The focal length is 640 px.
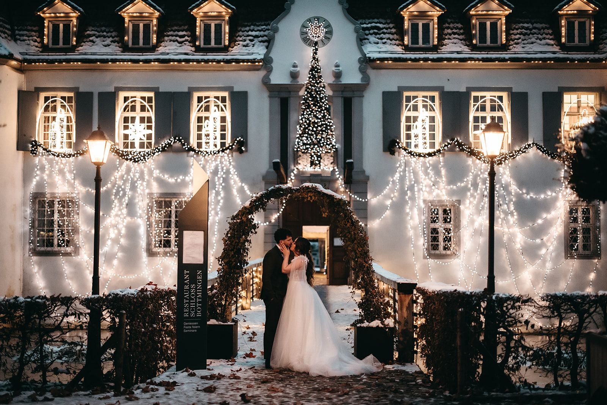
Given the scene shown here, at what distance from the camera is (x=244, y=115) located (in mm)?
17547

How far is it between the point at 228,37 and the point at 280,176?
174 inches

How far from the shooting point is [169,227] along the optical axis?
17.7 meters

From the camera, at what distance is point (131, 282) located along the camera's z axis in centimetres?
1748

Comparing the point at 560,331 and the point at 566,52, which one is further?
the point at 566,52

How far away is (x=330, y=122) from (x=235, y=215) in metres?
7.71

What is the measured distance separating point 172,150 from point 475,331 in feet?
40.0

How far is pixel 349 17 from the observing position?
699 inches

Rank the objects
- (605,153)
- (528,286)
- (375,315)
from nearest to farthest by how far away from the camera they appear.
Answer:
(605,153), (375,315), (528,286)

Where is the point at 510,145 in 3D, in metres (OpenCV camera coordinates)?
(5.63, -1.56, 17.42)

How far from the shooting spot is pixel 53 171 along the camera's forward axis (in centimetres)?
1758

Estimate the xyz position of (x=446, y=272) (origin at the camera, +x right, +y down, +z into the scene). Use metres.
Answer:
(3.87, 1.90, 17.33)

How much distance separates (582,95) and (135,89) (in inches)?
487

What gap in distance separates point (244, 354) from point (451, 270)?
361 inches

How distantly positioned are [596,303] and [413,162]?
10371 millimetres

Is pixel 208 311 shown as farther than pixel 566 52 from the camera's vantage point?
No

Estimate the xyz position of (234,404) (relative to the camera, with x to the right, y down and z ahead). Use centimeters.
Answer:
(-70, 205, 652)

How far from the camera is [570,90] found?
17562mm

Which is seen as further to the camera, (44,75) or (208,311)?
(44,75)

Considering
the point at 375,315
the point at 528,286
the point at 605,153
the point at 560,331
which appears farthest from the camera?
the point at 528,286

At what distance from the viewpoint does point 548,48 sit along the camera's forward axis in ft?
58.1

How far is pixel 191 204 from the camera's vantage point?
27.5 ft

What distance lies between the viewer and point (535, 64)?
17531mm
